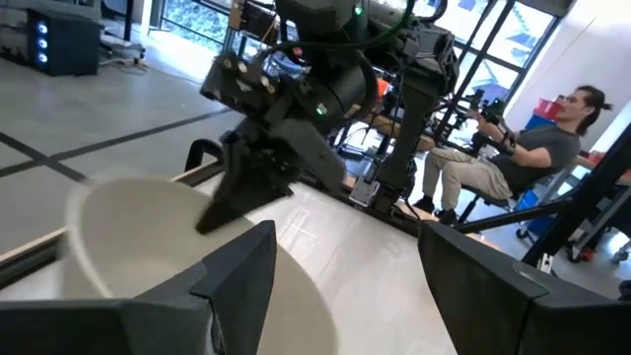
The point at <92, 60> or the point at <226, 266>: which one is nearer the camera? the point at <226, 266>
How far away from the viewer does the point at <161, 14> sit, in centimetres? 411 centimeters
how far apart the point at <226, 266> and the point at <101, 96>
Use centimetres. 300 centimeters
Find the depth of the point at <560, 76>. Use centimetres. 331 centimeters
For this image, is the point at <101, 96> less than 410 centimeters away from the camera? yes
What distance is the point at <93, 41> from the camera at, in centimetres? 255 centimeters
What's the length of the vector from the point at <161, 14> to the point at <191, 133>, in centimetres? 263 centimeters
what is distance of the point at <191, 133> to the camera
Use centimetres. 250 centimeters
